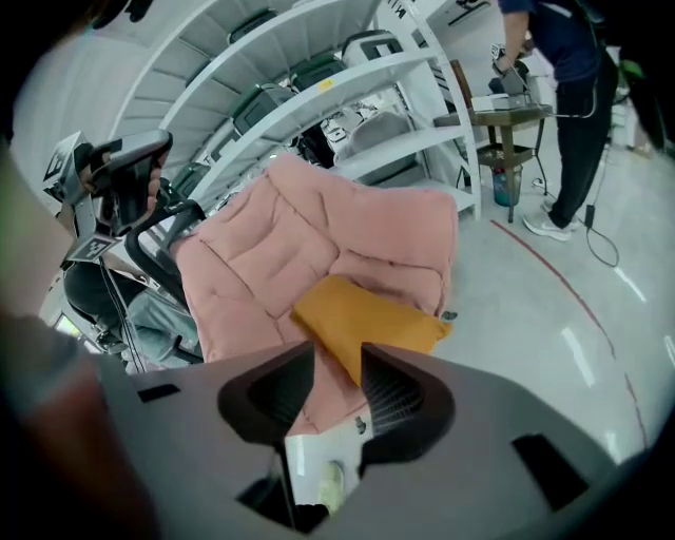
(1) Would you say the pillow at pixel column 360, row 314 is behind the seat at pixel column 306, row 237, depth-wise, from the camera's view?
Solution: nope
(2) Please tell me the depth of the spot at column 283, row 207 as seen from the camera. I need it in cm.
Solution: 58.3
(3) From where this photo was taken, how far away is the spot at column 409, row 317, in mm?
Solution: 255
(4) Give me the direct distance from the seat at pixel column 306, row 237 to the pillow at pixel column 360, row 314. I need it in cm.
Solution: 38.0
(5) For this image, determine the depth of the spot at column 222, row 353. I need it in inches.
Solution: 10.3
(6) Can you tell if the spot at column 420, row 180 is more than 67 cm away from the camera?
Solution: yep
